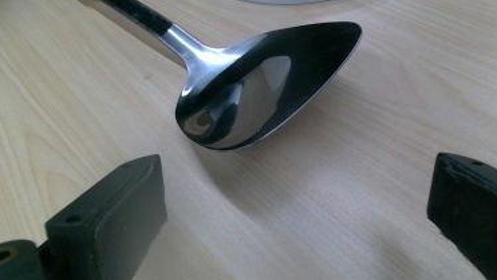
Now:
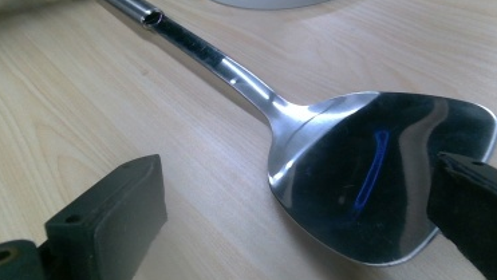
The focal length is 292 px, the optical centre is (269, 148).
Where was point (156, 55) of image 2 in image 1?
[160, 56]
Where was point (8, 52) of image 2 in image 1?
[3, 52]
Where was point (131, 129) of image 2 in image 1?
[130, 142]
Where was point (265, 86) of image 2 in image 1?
hidden
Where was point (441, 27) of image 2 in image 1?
[493, 24]
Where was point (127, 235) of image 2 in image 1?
on the gripper
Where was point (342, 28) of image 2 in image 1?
[373, 26]
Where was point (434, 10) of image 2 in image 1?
[484, 3]
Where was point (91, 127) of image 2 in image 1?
[86, 139]
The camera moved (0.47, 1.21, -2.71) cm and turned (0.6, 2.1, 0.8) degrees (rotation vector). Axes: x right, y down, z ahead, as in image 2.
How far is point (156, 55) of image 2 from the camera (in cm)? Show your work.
In image 1: (160, 56)
Lens distortion: small
Without the rotation = (160, 56) rotated by (-0.6, -2.1, -0.8) degrees = (147, 60)
Disparity in x = 147 − 156 = -9 px, too small to triangulate
Depth ≈ 22.7 cm
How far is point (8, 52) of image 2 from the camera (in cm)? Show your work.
In image 1: (3, 52)
Lens distortion: small
Without the rotation = (3, 52) rotated by (-0.6, -2.1, -0.8) degrees = (-18, 56)
Disparity in x = -18 − 8 = -26 px
Pixels from centre = -18 − 269 = -287 px
Depth = (focal length × move right − pixels from centre × move ahead) ÷ disparity = (292 × 0.47 − (-287) × (-2.71)) ÷ (-26) = (137.24 − 777.77) ÷ (-26) = -640.53 ÷ (-26) = 24.6 cm
